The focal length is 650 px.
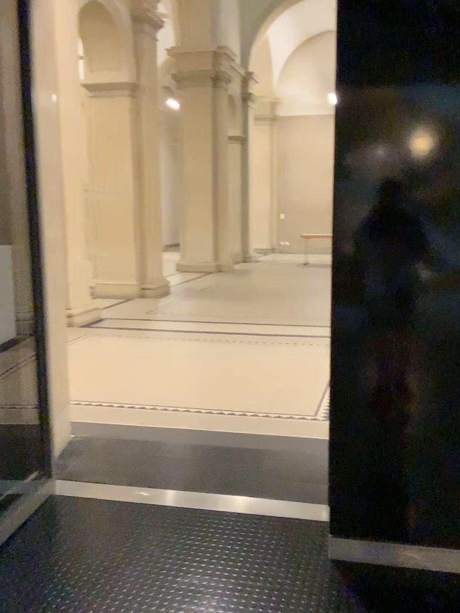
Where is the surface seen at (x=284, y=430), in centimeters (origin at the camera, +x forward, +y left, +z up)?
(405, -34, -77)

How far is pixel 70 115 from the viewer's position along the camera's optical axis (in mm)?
3733

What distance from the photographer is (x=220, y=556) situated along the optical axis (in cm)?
260

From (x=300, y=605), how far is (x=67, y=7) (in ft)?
10.5

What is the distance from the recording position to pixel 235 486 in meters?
3.20

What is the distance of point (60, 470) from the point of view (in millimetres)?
3426

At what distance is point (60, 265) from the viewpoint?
374 centimetres

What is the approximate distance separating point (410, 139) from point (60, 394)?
2.44 meters

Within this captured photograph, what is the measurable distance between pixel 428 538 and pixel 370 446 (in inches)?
16.5

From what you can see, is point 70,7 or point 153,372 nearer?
point 70,7

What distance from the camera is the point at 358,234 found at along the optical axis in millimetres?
2366

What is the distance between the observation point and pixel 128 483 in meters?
3.25

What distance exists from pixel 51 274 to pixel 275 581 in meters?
2.07

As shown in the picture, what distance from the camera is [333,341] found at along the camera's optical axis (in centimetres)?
245

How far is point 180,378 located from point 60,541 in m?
2.20

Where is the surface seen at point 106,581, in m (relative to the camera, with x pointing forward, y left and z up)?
(2.48, 0.46, -1.04)

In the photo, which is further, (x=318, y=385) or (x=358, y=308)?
(x=318, y=385)

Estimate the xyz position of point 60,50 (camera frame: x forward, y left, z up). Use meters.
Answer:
(3.59, 0.92, 1.40)

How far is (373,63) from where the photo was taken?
2276mm

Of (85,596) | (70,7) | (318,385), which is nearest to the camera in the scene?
(85,596)

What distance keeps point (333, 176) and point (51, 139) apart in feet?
6.15

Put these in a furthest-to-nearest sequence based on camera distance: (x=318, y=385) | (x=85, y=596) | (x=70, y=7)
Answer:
(x=318, y=385)
(x=70, y=7)
(x=85, y=596)
